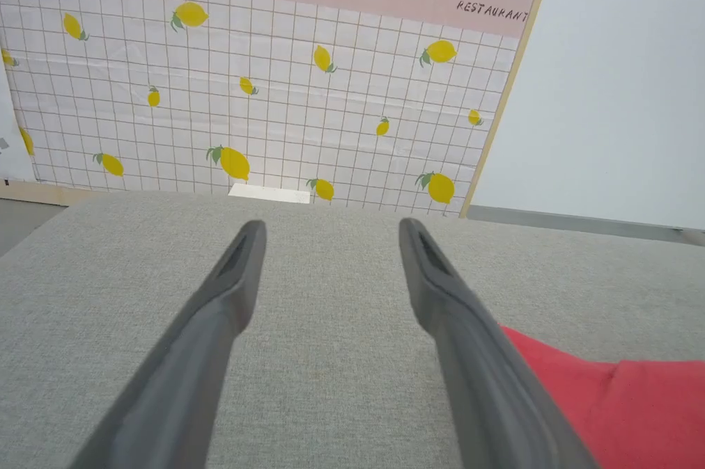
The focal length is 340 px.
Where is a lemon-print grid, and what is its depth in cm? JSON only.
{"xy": [301, 130], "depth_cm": 90.4}
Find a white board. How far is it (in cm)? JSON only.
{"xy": [630, 142], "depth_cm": 109.2}
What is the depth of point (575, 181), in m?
1.166
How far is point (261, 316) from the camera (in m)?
0.264
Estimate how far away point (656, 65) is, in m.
0.967
